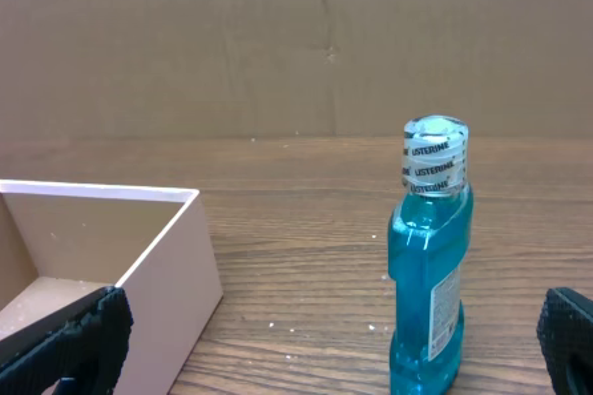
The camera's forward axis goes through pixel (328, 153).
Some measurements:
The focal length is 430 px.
**Question:** Write the position of the bottle relative to the camera as x, y, z, in m, using the axes x right, y down, z forward.
**Answer:** (0.049, 0.030, 0.207)

